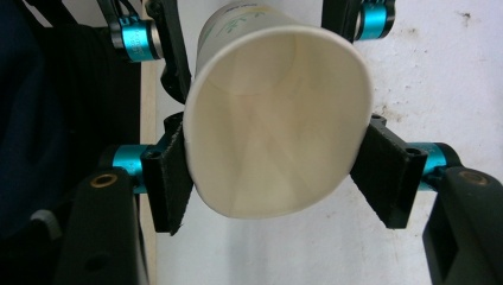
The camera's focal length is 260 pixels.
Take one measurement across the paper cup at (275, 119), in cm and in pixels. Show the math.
Real span ~ 6.8 cm
Opposite edges: (255, 217), (296, 21)
Span in pixels = sqrt((296 - 255)**2 + (217 - 21)**2) = 200 px
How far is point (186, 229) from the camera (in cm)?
17.8
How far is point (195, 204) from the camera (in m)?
0.18
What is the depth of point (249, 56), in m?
0.13
